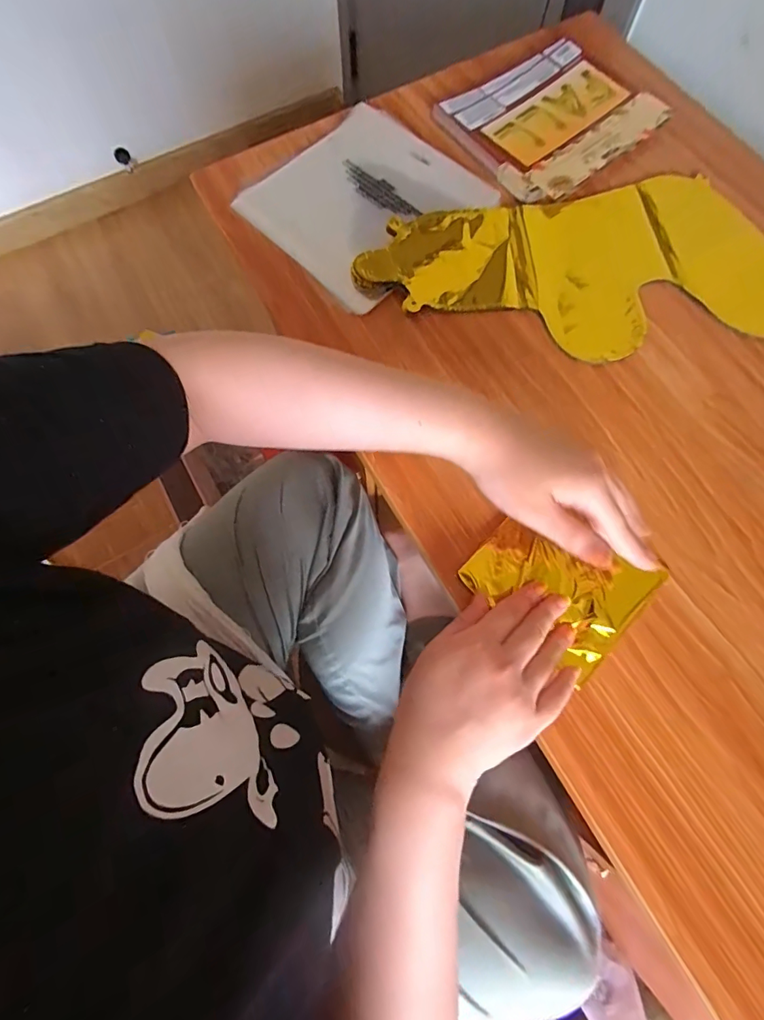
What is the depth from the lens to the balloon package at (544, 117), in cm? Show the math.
Edges: (516, 200), (655, 96)
Physical size across the line of sight ≈ 19.1 cm
Apparent size = √((655 - 516)² + (200 - 96)²) = 174 px
Focal length ≈ 450 px
Distance = focal length × physical size / apparent size = 450 × 19.1 / 174 = 49.4 cm
